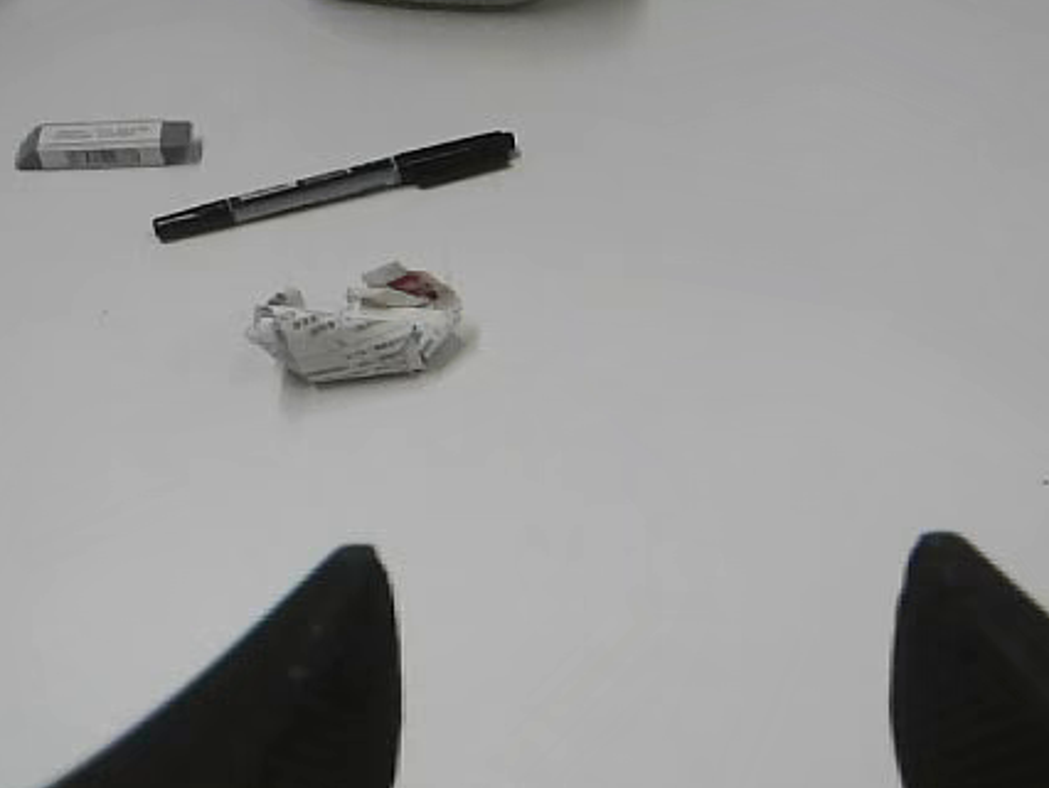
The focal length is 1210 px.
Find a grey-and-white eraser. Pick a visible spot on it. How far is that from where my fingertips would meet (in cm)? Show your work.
Where the fingertips would meet: at (655, 637), depth ≈ 12.1 cm
Grey-and-white eraser: at (80, 144), depth ≈ 45.6 cm
Forward = object depth − fingertip depth = 45.6 − 12.1 = 33.5 cm
Right of the fingertips ≈ -21.8 cm
Down from the fingertips ≈ -11.5 cm
Distance = √(forward² + right² + down²) = √(33.5² + (-21.8)² + (-11.5)²) = 41.6 cm
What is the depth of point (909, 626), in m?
0.115
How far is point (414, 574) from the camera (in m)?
0.369
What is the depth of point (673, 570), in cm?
37.7
